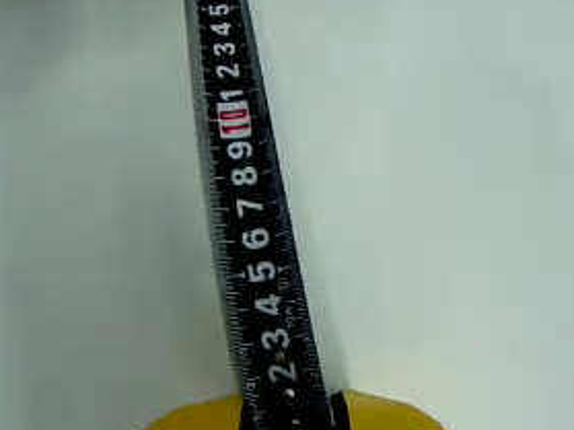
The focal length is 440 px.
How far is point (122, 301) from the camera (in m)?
0.137
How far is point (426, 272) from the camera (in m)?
0.135
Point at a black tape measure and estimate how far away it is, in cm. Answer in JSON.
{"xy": [262, 289], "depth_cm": 12.3}
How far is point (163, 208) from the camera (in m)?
0.145
